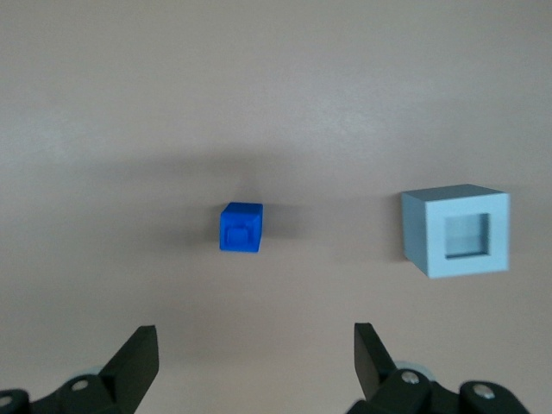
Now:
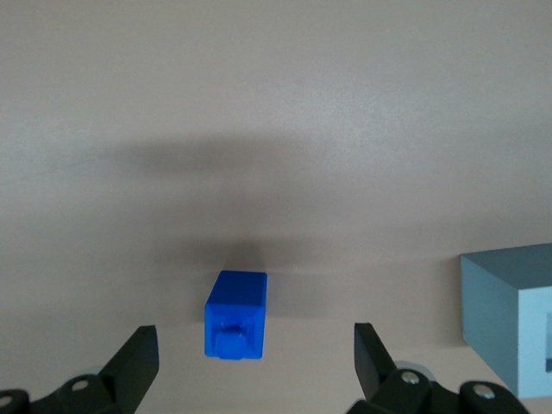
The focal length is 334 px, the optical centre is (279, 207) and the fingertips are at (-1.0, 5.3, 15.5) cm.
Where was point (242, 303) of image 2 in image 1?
[246, 212]
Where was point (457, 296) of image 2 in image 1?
[399, 223]
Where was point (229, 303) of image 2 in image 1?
[237, 212]
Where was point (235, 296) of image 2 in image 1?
[241, 210]
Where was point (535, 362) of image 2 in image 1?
[438, 252]
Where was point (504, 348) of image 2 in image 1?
[422, 247]
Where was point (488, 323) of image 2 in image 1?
[414, 234]
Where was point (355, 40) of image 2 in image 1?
[324, 37]
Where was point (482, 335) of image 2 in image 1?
[412, 244]
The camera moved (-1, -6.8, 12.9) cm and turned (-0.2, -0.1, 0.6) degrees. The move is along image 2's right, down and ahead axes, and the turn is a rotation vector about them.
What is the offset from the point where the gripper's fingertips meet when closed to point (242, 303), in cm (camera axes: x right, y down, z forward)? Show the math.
In image 1: (246, 212)
Lens distortion: small
Without the rotation = (246, 212) rotated by (0.2, 0.1, -0.6) degrees = (247, 211)
Parallax in y = 211 - 303 = -92 px
Pixels from centre = 211 - 207 = 4 px
Depth = (focal length × move down - pixels from centre × move ahead) / parallax = (334 × (-6.8) - 4 × 12.9) / (-92) = (-2271.2 - 51.6) / (-92) = -2322.8 / (-92) = 25.2 cm
Right of the camera = (x - centre x) × depth / focal length = (242 - 279) × 25.2 / 334 = -2.8 cm
Down from the camera = (y - centre y) × depth / focal length = (303 - 207) × 25.2 / 334 = 7.2 cm
Offset = (right, down, depth) - fingertips = (-2.8, 7.2, 25.2) - (-1.0, 5.3, 15.5) = (-1.8, 1.9, 9.7) cm
Between the fingers? no
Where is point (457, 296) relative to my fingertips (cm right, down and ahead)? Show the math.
In image 1: (399, 223)
Lens distortion: small
Without the rotation = (399, 223) rotated by (0.2, 0.1, -0.6) degrees = (400, 221)
Parallax in y = 221 - 296 = -75 px
Pixels from centre = 221 - 207 = 14 px
Depth = (focal length × move down - pixels from centre × move ahead) / parallax = (334 × (-6.8) - 14 × 12.9) / (-75) = (-2271.2 - 180.6) / (-75) = -2451.8 / (-75) = 32.7 cm
Right of the camera ≈ 17.6 cm
Down from the camera ≈ 8.8 cm
Offset = (right, down, depth) - fingertips = (17.6, 8.8, 32.7) - (-1.0, 5.3, 15.5) = (18.6, 3.5, 17.2) cm
Between the fingers? no
